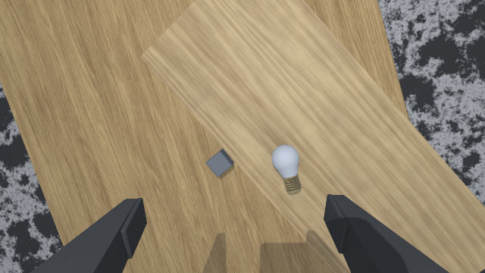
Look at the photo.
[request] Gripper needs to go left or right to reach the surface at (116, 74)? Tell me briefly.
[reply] Left, judging by the image.
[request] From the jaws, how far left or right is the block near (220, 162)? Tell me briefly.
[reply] Around 2.5 cm left.
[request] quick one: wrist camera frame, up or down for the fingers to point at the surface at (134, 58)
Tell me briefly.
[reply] I'd say up.
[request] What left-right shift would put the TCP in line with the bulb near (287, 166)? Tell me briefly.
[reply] Maybe 8.1 cm right.
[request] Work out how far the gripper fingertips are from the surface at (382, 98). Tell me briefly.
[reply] It measures 39.0 cm.
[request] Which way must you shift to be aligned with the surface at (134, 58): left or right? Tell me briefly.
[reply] Left, that's it.
